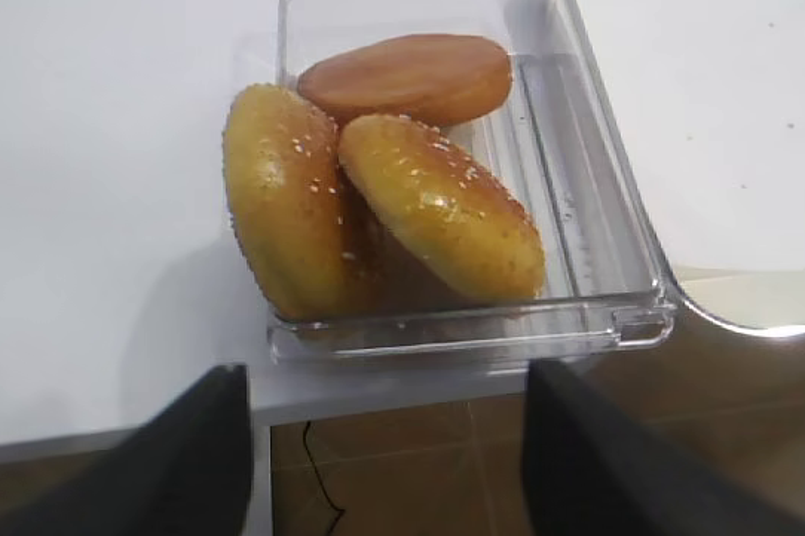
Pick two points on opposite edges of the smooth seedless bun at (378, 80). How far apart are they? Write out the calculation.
Physical size: about 9.6 cm
Edge pixels: (299, 80), (511, 80)
Apparent size = 511 - 299 = 212 px
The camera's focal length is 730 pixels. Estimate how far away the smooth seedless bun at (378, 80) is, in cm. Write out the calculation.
Distance = focal length * physical size / apparent size = 730 * 9.6 / 212 = 33.1 cm
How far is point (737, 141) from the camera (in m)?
0.335
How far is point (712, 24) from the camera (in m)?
0.381
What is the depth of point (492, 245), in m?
0.229
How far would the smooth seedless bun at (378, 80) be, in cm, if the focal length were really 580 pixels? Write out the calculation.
Distance = focal length * physical size / apparent size = 580 * 9.6 / 212 = 26.3 cm
